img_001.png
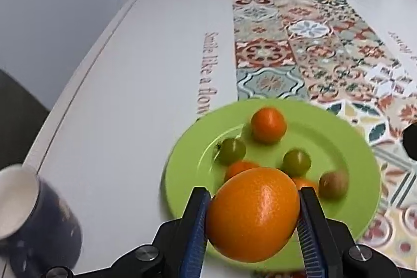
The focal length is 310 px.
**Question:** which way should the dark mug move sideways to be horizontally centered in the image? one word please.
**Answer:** right

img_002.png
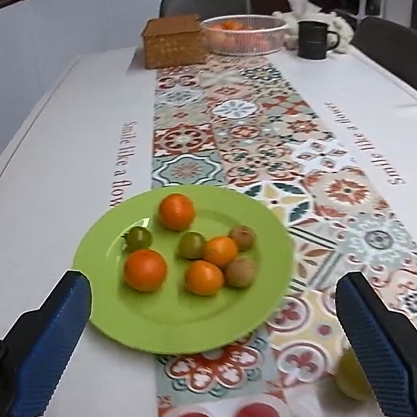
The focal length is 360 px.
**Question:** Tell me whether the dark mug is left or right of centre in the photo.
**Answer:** right

